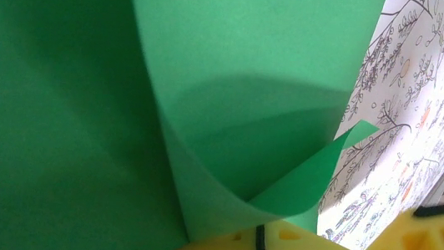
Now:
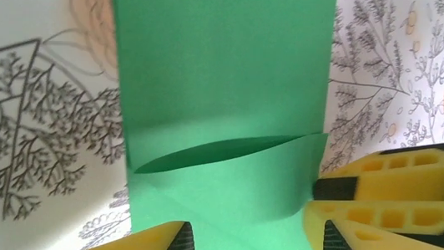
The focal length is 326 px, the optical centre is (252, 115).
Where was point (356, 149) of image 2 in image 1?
[364, 96]
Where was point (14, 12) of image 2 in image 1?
out of view
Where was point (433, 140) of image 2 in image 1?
[435, 84]
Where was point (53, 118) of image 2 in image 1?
out of view
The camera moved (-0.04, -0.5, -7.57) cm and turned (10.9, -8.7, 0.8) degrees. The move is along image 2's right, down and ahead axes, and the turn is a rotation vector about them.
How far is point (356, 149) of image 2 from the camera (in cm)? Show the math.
Match in image 1: (364, 96)
Lens distortion: small
With the camera's turn undone = (364, 96) rotated by (-10.9, 8.7, -0.8) degrees = (424, 157)
Disparity in x = 424 - 356 = 68 px
Pixels from centre = 424 - 252 = 172 px
Depth = (focal length * move right - pixels from centre * move ahead) / disparity = (326 * (-0.04) - 172 * (-7.57)) / 68 = (-13.04 - (-1302.04)) / 68 = 1289 / 68 = 19.0 cm
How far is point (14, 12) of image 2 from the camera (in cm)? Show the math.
Match in image 1: out of view, so can't triangulate
Depth: about 7.6 cm
